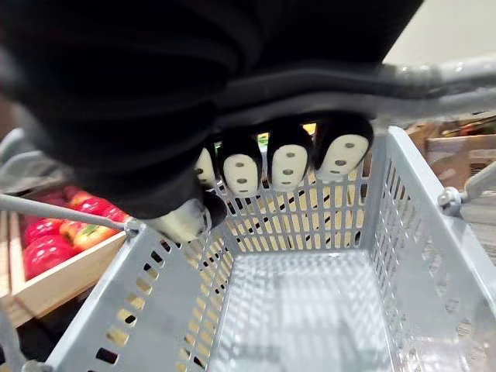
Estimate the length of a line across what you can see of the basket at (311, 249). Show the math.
True span ≈ 23.7 cm
Edges: (121, 249), (482, 249)
Span in pixels = 482 - 121 = 361 px
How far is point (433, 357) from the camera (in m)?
0.15
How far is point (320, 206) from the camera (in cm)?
32.3
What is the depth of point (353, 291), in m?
0.31
